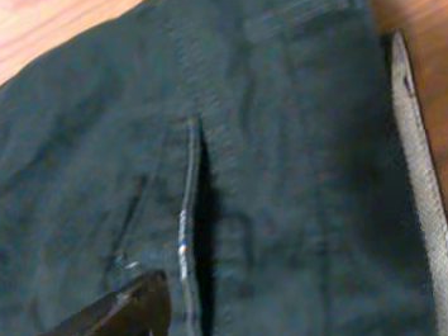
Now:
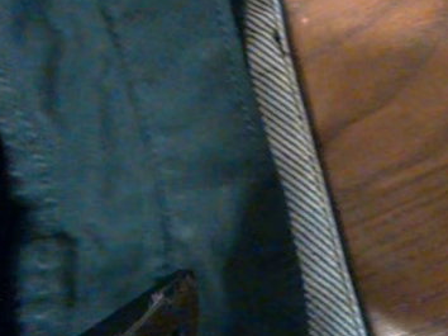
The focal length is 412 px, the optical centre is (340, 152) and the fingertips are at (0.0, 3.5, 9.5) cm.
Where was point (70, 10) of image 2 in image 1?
[265, 59]
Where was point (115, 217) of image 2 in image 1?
[284, 206]
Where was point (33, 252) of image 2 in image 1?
[225, 225]
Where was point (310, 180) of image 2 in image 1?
[430, 189]
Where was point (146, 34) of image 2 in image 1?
[317, 77]
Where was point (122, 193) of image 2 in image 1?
[289, 189]
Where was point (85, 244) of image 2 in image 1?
[260, 223]
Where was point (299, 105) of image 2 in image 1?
[422, 134]
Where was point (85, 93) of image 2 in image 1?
[270, 116]
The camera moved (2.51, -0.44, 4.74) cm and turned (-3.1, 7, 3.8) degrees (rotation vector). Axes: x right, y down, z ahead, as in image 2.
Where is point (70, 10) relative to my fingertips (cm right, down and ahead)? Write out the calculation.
Match in image 1: (265, 59)
Lens distortion: small
Corrected for the turn = (265, 59) rotated by (3.1, -7, -3.8) degrees = (203, 39)
Parallax in x = 203 − 70 = 133 px
Pixels from centre = 203 − 340 = -137 px
Depth = (focal length × move right − pixels from centre × move ahead) ÷ parallax = (412 × 2.51 − (-137) × 4.74) ÷ 133 = (1034.12 − (-649.38)) ÷ 133 = 1683.5 ÷ 133 = 12.7 cm
Right of the camera ≈ -8.5 cm
Down from the camera ≈ -4.4 cm
From the fingertips = (right, down, depth) − fingertips = (-8.5, -4.4, 12.7) − (0.0, 3.5, 9.5) = (-8.5, -7.9, 3.2) cm
Between the fingers? no
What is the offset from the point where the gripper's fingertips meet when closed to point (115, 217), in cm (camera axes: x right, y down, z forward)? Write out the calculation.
Match in image 1: (284, 206)
Lens distortion: small
Corrected for the turn = (284, 206) rotated by (3.1, -7, -3.8) degrees = (235, 190)
Parallax in x = 235 − 115 = 120 px
Pixels from centre = 235 − 340 = -105 px
Depth = (focal length × move right − pixels from centre × move ahead) ÷ parallax = (412 × 2.51 − (-105) × 4.74) ÷ 120 = (1034.12 − (-497.7)) ÷ 120 = 1531.82 ÷ 120 = 12.8 cm
Right of the camera = (x − centre x) × depth ÷ focal length = (115 − 340) × 12.8 ÷ 412 = -7.0 cm
Down from the camera = (y − centre y) × depth ÷ focal length = (217 − 152) × 12.8 ÷ 412 = 2.0 cm
From the fingertips = (right, down, depth) − fingertips = (-7.0, 2.0, 12.8) − (0.0, 3.5, 9.5) = (-7.0, -1.5, 3.3) cm
Between the fingers? no
